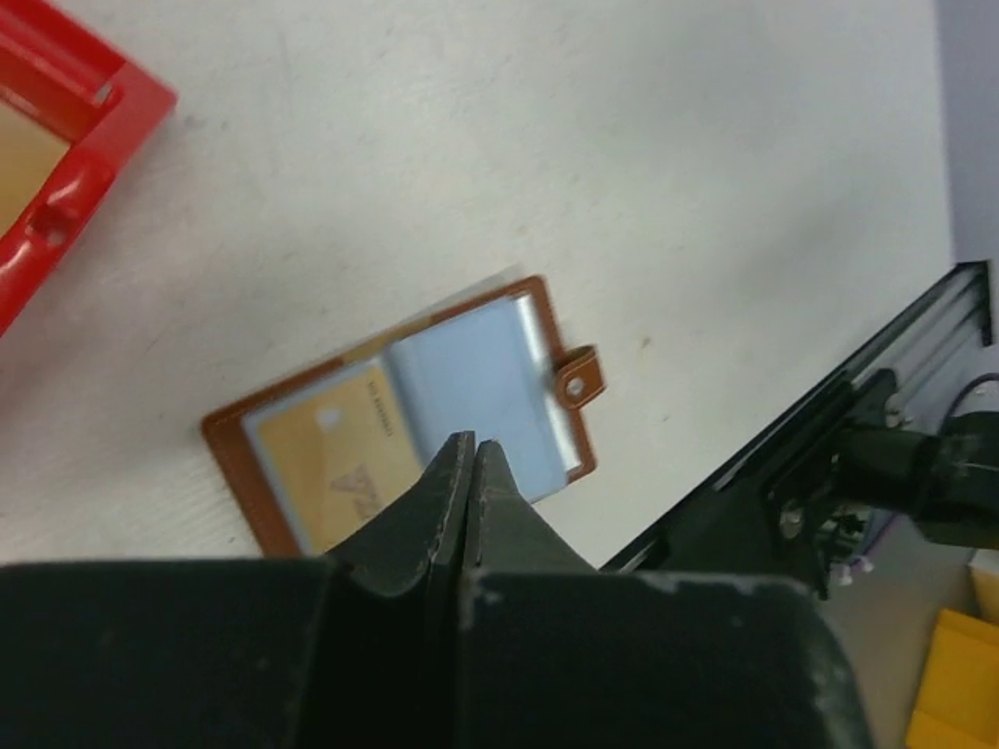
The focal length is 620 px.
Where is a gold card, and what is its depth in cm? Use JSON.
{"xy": [334, 445], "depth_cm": 24.3}
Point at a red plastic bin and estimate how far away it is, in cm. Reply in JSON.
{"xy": [67, 81], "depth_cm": 17.9}
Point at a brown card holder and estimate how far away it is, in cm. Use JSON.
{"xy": [578, 365], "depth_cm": 28.1}
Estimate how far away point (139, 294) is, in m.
0.208
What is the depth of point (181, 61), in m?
0.208
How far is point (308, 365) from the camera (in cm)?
24.3
